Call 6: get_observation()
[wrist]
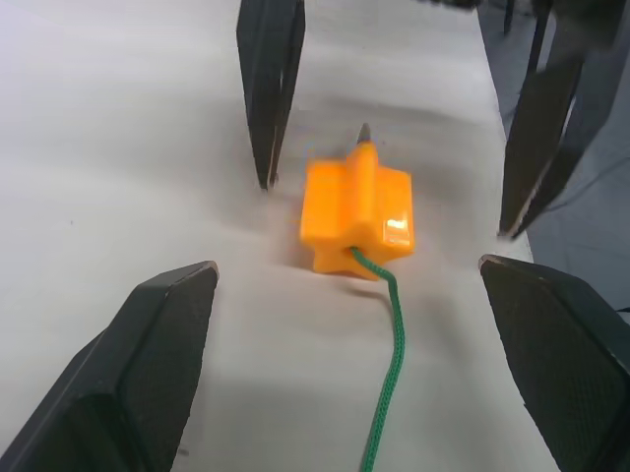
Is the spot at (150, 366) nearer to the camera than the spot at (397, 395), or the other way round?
It's the spot at (150, 366).
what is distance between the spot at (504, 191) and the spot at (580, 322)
roughly 0.062 m
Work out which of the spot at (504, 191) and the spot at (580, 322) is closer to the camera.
The spot at (580, 322) is the nearer one.
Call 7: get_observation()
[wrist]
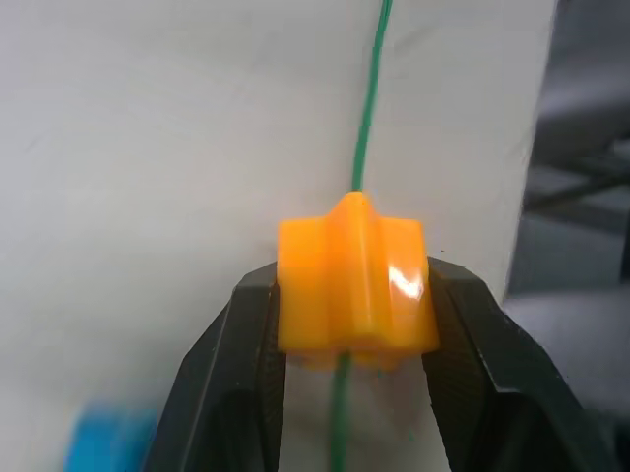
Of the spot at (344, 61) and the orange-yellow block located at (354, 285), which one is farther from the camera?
The spot at (344, 61) is farther.
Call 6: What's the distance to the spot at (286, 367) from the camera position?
Around 0.105 m.
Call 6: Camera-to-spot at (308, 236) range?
0.106 m, roughly.
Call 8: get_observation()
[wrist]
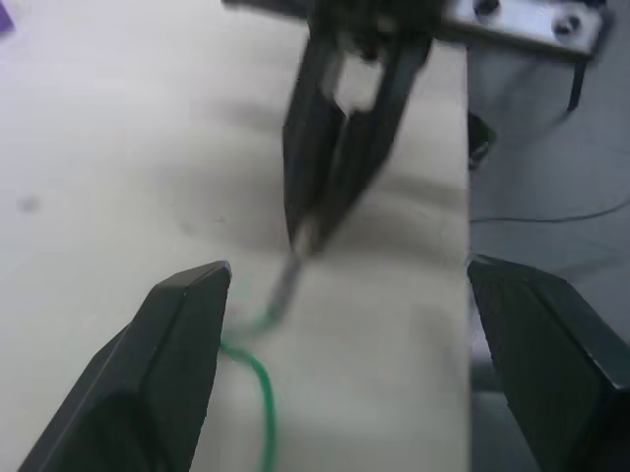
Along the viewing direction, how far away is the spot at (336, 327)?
Roughly 0.123 m.
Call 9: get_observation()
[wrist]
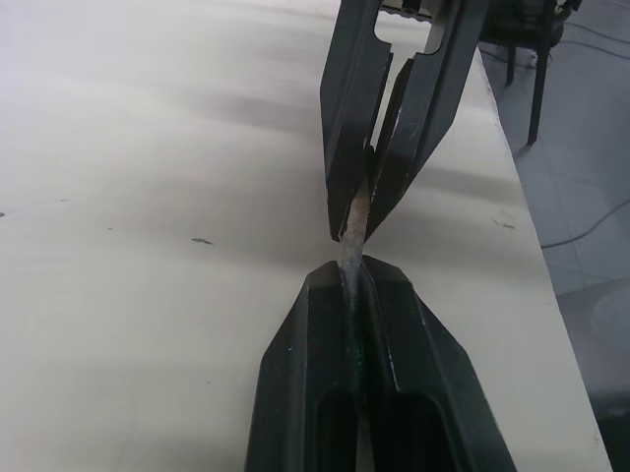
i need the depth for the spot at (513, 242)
Close to 0.124 m.
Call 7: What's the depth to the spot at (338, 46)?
Close to 0.136 m.
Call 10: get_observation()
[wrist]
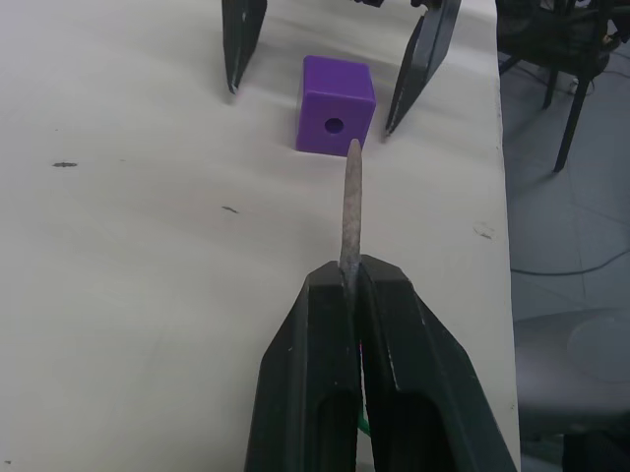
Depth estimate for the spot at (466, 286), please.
I'd say 0.134 m.
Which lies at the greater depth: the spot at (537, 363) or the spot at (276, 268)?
The spot at (537, 363).
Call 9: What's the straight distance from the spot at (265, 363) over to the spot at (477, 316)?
About 0.064 m, straight-line.
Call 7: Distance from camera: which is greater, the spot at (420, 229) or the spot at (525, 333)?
the spot at (420, 229)
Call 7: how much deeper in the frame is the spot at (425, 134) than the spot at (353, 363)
The spot at (425, 134) sits 0.033 m further back.
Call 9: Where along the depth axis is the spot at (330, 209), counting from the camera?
It's 0.100 m away.
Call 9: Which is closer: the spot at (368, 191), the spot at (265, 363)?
Looks like the spot at (265, 363).
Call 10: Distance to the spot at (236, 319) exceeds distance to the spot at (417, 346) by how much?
Around 0.050 m deeper.
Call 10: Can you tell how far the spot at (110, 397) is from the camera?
It's 0.096 m away.
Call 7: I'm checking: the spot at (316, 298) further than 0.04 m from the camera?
yes
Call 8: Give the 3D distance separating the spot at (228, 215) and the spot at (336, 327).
About 0.059 m, straight-line.
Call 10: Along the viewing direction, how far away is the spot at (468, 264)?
Approximately 0.141 m.
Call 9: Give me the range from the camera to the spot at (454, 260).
Somewhere near 0.116 m.
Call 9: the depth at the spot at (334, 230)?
It's about 0.105 m away.
